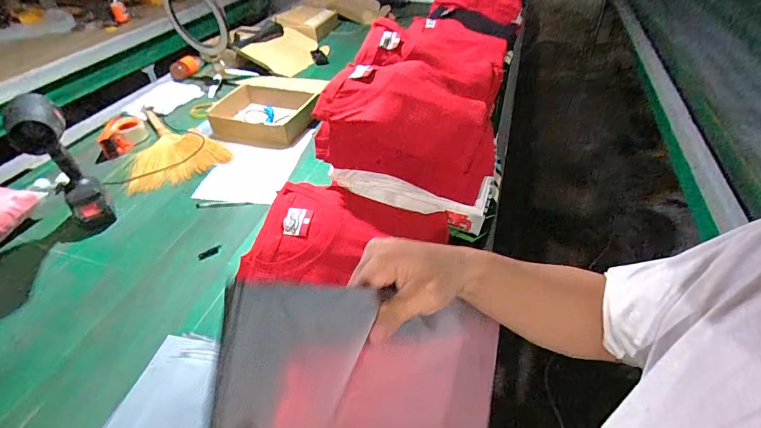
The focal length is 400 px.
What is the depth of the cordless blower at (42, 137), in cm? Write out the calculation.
Edges: (18, 95), (95, 230)
True size ≈ 33.0 cm
Size in the image = √((95 - 18)² + (230 - 95)²) = 155 px
Depth = focal length · true size / size in the image = 400 · 33.0 / 155 = 85.2 cm
